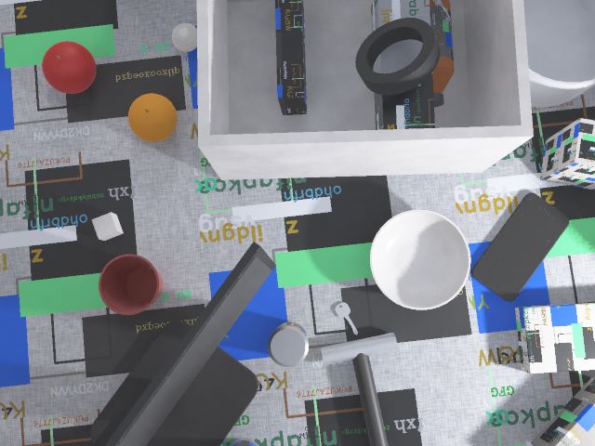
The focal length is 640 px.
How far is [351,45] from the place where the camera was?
1004 millimetres

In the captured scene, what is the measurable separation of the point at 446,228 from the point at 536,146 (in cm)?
19.8

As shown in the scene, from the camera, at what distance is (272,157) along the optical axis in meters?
0.837

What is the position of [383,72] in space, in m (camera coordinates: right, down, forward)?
(0.117, -0.205, 0.869)

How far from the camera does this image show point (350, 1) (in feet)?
3.324

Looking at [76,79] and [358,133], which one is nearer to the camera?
[358,133]

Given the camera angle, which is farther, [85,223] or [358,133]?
[85,223]

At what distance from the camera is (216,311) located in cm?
55.0

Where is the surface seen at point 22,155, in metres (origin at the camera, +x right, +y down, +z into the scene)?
(-0.428, -0.105, 0.991)

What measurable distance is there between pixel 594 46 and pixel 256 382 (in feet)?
2.401

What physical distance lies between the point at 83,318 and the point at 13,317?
0.348ft

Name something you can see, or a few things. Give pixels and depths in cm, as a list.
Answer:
- ball (185,37): 96.9 cm
- box (590,154): 85.8 cm

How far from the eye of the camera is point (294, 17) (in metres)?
0.914

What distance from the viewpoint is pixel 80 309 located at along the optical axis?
3.159 ft

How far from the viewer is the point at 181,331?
37.32 inches

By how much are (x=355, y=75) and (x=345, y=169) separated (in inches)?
6.63

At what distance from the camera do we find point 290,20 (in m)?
0.914
